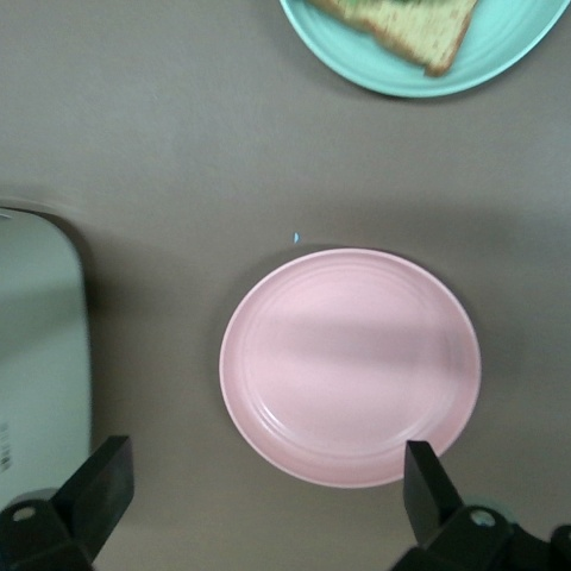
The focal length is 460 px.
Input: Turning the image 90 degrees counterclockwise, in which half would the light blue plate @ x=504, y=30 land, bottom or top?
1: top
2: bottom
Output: 1
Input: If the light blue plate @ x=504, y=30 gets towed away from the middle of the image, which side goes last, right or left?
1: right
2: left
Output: 2
